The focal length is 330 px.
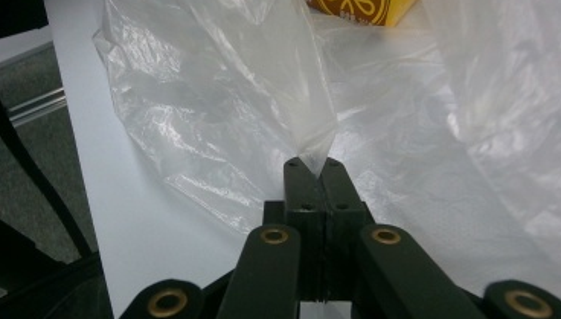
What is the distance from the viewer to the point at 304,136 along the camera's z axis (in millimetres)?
111

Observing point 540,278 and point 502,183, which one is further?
point 502,183

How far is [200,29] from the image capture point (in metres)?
0.156

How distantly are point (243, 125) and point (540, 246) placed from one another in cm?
10.4

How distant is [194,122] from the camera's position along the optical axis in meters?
0.125

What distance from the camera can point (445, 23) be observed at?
0.150 m

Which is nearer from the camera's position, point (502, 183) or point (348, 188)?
point (348, 188)

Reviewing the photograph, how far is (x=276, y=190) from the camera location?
0.343 feet

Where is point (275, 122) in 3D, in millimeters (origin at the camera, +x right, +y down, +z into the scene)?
(-2, -13, 119)

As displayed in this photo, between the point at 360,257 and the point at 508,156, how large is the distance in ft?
0.283

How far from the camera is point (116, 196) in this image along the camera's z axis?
0.128 metres

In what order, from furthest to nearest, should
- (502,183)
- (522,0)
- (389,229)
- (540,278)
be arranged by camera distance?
(522,0) → (502,183) → (540,278) → (389,229)

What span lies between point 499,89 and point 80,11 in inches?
8.43

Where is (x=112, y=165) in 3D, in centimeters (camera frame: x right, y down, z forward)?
(-6.9, 0.2, 13.5)

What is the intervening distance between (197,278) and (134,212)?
0.120ft

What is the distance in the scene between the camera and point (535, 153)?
11.7 cm

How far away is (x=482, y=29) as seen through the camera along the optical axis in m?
0.144

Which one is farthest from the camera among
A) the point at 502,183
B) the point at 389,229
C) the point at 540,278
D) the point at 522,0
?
the point at 522,0

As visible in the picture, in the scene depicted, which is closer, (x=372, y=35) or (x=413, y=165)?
(x=413, y=165)

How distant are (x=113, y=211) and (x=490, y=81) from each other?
0.157 meters

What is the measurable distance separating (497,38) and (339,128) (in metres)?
0.087

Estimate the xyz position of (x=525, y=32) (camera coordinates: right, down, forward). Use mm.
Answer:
(105, -54, 140)

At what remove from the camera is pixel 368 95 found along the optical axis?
0.432 ft
